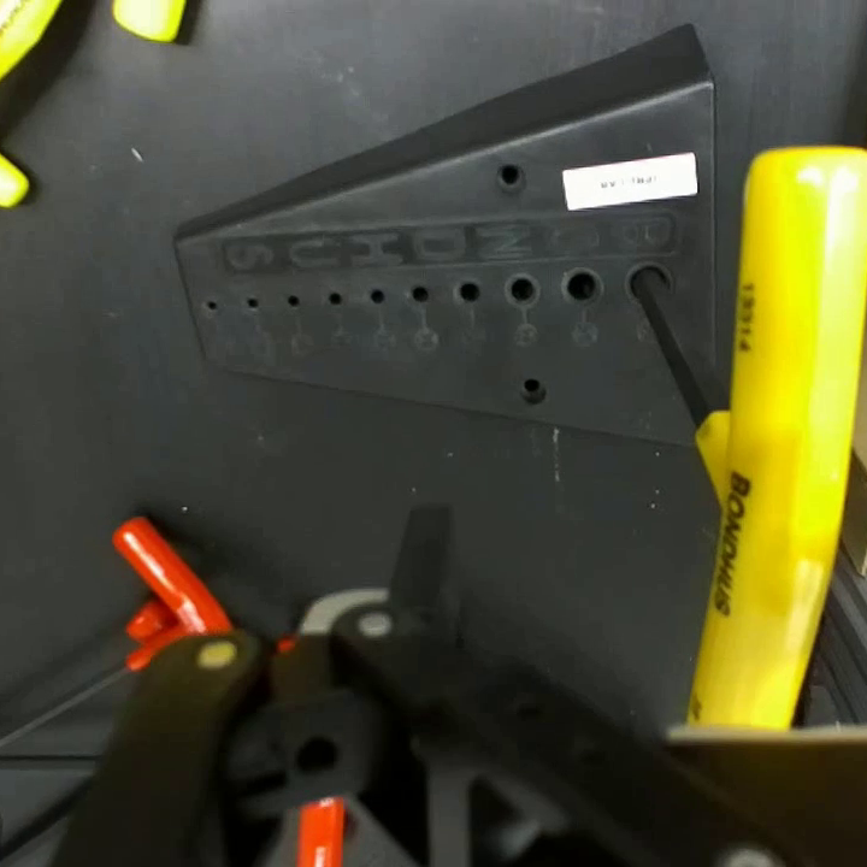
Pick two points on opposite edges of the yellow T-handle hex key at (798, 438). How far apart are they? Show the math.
Actual size ≈ 2.0 cm
Edges: (727, 431), (851, 444)
Apparent size = √((851 − 727)² + (444 − 431)²) = 125 px
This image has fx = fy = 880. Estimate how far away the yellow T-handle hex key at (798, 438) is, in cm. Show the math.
Distance from the camera = focal length × actual size ÷ apparent size = 880 × 2.0 ÷ 125 = 14.1 cm
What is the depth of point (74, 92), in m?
0.312
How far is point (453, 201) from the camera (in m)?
0.299
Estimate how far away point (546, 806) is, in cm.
8.0
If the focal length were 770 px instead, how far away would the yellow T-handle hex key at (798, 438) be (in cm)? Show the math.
Distance from the camera = focal length × actual size ÷ apparent size = 770 × 2.0 ÷ 125 = 12.3 cm
